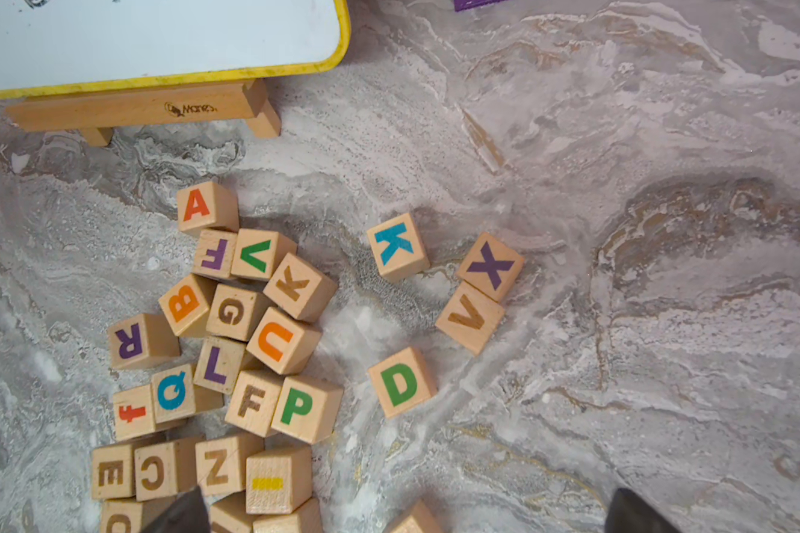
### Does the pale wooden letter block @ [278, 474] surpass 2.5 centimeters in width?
yes

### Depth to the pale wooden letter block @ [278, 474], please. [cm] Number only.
23.8

